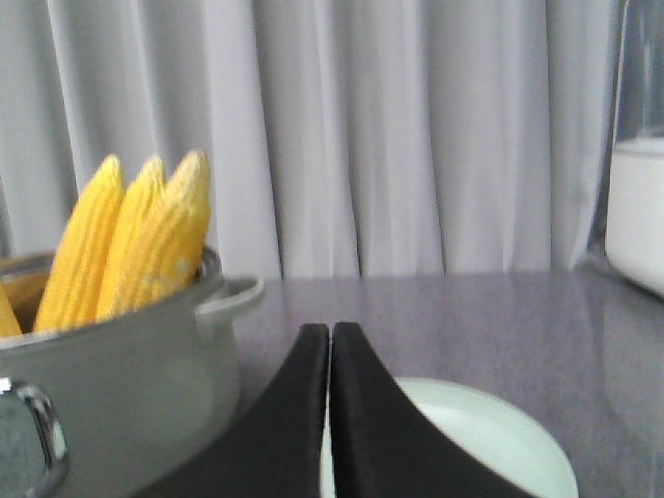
### Are both of these false from the camera's view: 'the corn is left of the gripper' and 'the gripper is right of the corn'?
no

### If this photo were rotated a quarter turn clockwise, which part would the light green plate at column 488, row 425 end up in, bottom or top?
bottom

### To set a cup down right next to the corn, which side of the image should it go on, left or right?
left

